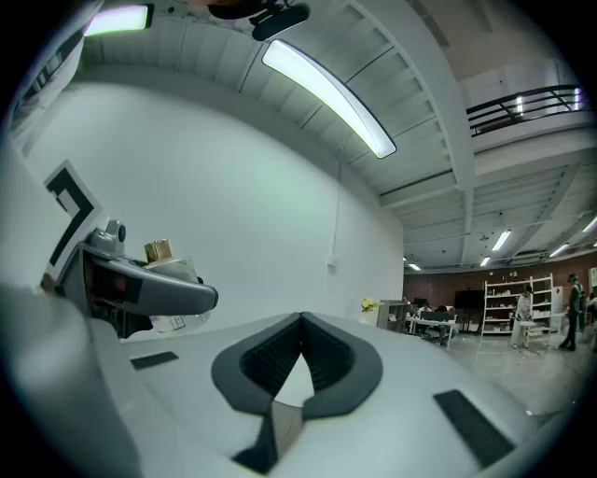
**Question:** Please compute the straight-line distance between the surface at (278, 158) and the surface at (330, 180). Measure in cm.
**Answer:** 57.6 cm

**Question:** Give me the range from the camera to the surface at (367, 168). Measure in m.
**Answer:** 1.577 m

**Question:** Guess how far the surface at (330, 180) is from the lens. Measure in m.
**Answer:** 1.331 m

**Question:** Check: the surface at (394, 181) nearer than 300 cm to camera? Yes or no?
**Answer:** Yes

